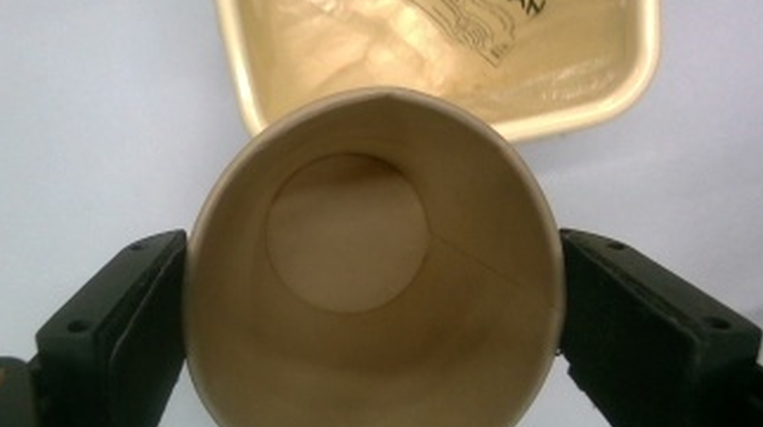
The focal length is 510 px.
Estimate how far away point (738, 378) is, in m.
0.066
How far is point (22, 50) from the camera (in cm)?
31.6
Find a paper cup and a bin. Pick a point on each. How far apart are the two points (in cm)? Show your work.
Paper cup: at (369, 288), depth ≈ 17.0 cm
Bin: at (636, 76), depth ≈ 19.3 cm
Difference across the image ≈ 13.0 cm
Depth difference = 19.3 - 17.0 = 2.3 cm
Total distance = sqrt(difference across the image^2 + depth difference^2) = sqrt(13.0^2 + 2.3^2) = 13.2 cm
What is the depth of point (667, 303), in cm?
7.2
